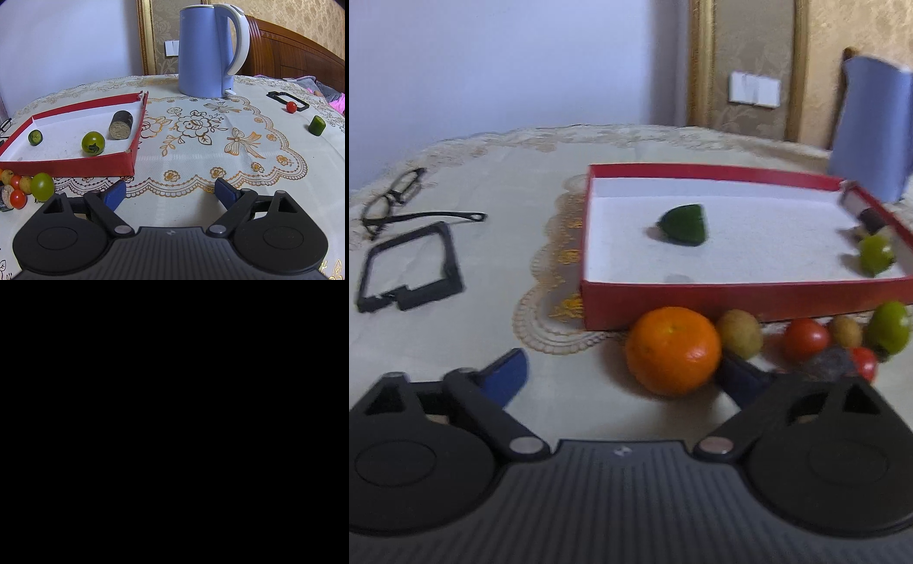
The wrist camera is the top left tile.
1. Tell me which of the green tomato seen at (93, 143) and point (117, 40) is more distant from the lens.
point (117, 40)
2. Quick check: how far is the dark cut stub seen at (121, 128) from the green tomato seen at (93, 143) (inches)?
1.9 inches
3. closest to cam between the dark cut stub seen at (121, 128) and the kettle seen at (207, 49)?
the dark cut stub
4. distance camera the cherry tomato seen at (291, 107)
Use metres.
0.282 metres
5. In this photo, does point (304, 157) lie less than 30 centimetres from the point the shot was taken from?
yes
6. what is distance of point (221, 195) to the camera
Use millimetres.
120 millimetres
